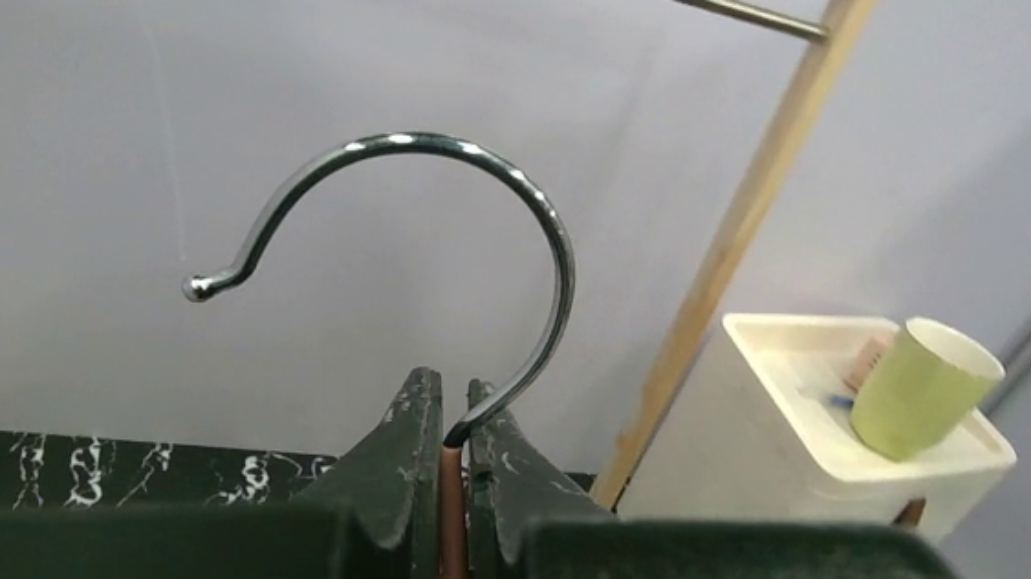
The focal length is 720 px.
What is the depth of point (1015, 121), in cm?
69.4
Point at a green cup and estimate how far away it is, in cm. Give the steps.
Location: (931, 380)
Edges: (863, 442), (968, 337)
Span in pixels = √((968 - 863)² + (442 - 337)²) = 148 px
True span ≈ 12.9 cm
Depth = focal length × true span / span in pixels = 720 × 12.9 / 148 = 62.8 cm
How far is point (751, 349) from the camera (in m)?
0.706
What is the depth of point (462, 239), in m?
0.659
